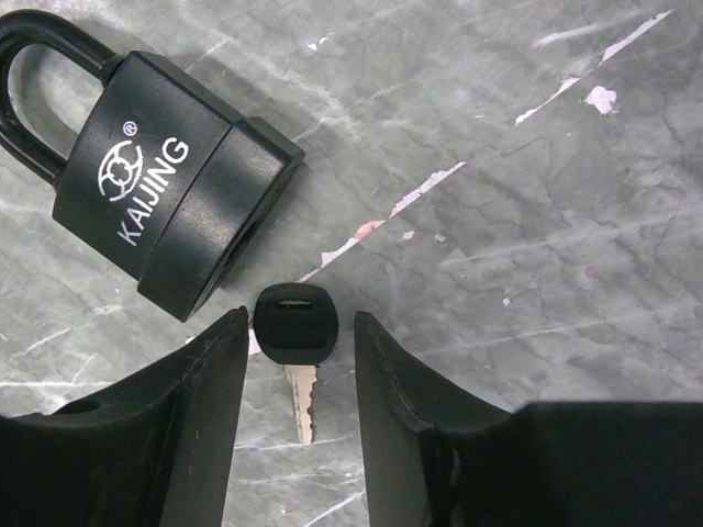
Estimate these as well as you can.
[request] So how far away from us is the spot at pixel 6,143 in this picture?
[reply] Somewhere near 12.5 cm.
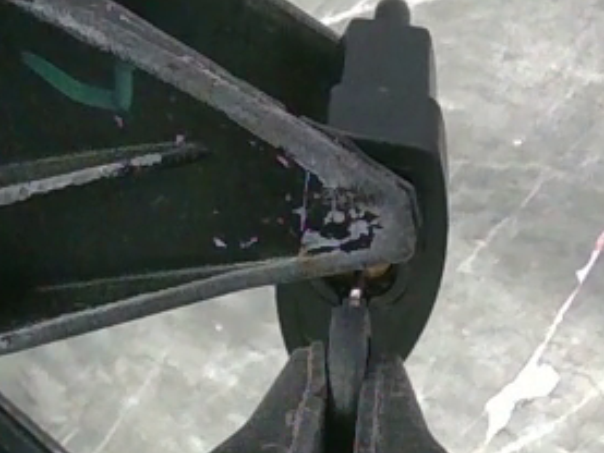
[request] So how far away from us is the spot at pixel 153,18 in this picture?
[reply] Somewhere near 19.9 cm.
